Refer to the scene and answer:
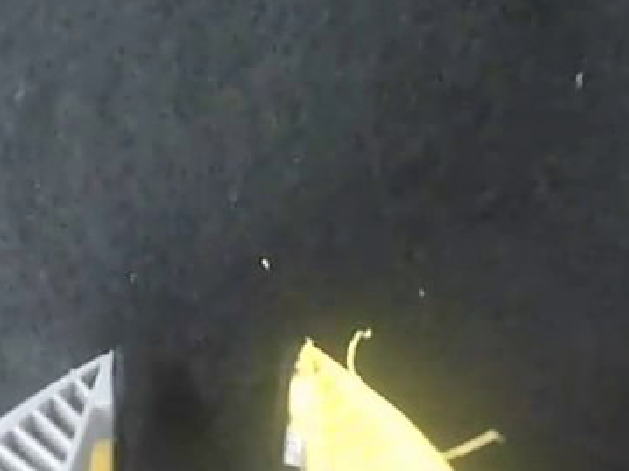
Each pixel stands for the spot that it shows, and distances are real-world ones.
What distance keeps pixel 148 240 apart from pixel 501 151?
0.194 feet

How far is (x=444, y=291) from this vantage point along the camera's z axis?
0.439 feet

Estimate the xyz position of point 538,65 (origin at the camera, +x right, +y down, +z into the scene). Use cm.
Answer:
(3.6, -2.7, 13.6)

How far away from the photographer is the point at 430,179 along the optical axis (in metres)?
0.134

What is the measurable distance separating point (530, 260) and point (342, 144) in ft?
0.118

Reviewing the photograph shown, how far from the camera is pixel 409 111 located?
133mm

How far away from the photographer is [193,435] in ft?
0.419

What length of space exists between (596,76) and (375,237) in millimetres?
44

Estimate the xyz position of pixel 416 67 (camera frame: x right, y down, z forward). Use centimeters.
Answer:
(1.6, -2.7, 13.3)

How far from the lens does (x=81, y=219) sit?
0.125m

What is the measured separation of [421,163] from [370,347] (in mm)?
31

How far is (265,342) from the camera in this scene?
0.425 ft

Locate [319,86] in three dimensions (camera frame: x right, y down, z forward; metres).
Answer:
(0.001, -0.024, 0.131)

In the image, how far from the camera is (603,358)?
13.8 centimetres

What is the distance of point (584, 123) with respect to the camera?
13.8cm

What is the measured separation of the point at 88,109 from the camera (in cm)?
12.5

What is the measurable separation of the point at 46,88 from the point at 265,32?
0.119 feet
